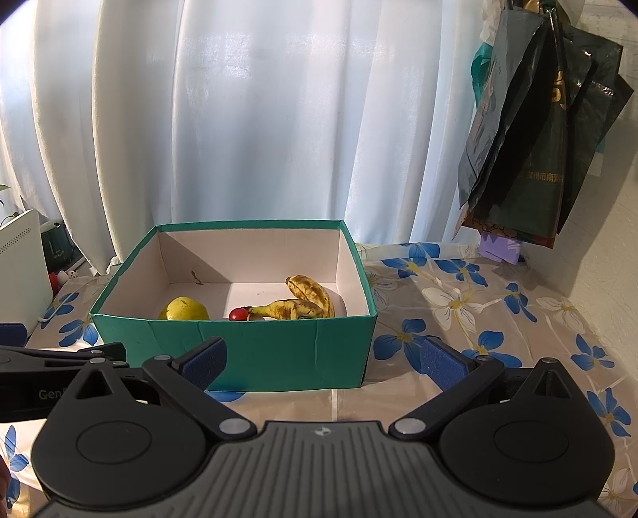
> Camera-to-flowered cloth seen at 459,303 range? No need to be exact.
Depth: 18 in.
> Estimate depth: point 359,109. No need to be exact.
About 19 in from the camera.
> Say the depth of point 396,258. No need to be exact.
It's about 21 in away.
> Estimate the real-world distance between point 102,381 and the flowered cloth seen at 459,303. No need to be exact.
Somewhere around 19 in.
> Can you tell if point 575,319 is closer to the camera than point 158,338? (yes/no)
no
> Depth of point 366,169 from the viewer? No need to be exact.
About 21 in from the camera.
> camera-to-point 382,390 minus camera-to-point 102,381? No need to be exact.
Around 10 in, I think.
